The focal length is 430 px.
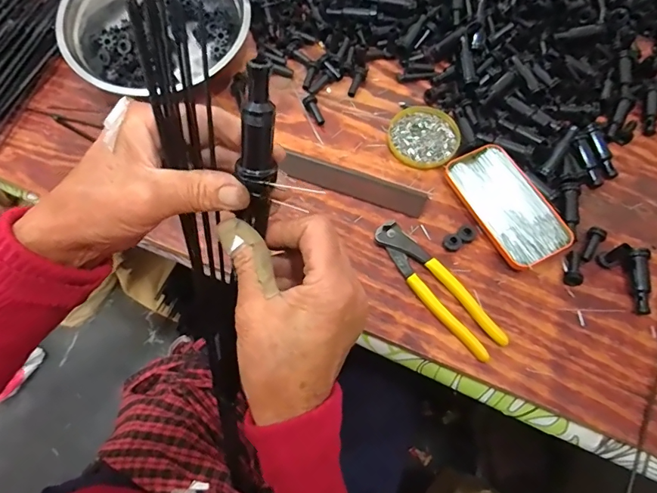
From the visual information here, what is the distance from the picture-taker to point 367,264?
45.9cm

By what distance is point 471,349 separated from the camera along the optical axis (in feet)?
1.354

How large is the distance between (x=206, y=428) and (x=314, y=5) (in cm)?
58.0

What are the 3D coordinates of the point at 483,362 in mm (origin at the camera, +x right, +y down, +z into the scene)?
(148, 111, 414)

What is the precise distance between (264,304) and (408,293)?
0.232 meters

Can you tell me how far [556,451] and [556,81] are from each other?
781 mm

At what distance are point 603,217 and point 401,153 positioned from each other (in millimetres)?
240

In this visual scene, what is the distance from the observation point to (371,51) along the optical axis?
588 millimetres

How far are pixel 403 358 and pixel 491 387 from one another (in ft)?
0.287

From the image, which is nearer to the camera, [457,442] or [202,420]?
[202,420]

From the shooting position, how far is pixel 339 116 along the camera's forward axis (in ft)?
1.792

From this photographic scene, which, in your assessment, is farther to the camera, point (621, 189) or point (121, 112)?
point (621, 189)

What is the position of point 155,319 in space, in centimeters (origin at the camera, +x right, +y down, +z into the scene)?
(-48.1, 20.3, 120.6)

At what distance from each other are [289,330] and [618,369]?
0.355m

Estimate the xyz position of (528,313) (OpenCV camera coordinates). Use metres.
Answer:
(0.204, 0.068, 0.441)

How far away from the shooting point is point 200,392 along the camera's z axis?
568 millimetres

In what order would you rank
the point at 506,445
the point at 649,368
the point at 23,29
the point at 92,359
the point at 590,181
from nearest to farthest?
the point at 649,368 → the point at 590,181 → the point at 23,29 → the point at 506,445 → the point at 92,359

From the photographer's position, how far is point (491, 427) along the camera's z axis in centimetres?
104.3

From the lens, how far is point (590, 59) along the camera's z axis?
1.865 feet

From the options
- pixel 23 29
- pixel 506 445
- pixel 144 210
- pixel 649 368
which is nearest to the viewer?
pixel 144 210

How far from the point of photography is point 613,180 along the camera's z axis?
1.665 ft

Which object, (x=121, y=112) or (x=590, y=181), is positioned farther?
(x=590, y=181)

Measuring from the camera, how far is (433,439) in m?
1.098
